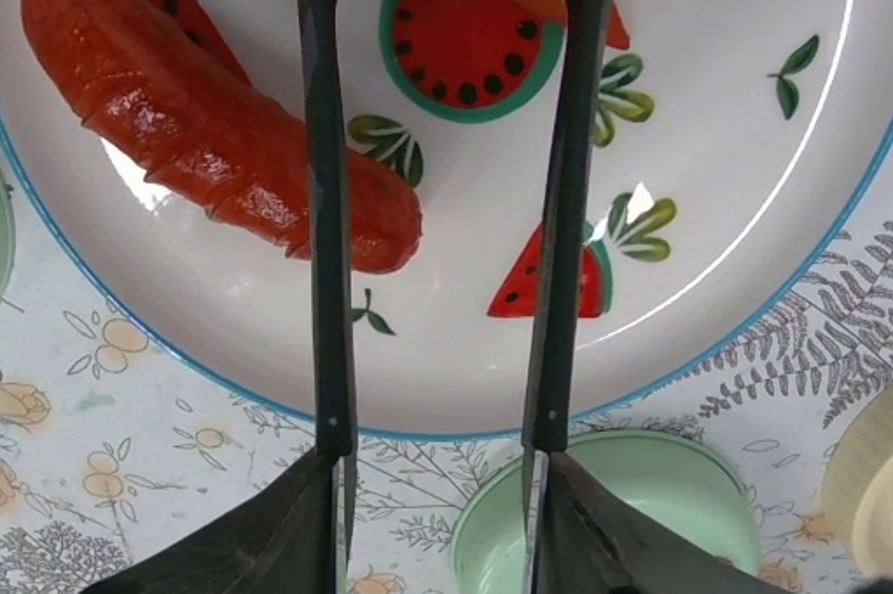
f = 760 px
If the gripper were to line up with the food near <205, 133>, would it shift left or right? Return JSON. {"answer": "left"}
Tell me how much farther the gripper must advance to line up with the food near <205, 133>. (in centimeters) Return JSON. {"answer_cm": 5.1}
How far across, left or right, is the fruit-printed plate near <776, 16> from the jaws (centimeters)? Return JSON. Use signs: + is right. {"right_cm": 7.8}
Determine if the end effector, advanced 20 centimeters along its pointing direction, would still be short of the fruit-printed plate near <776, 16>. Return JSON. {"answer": false}
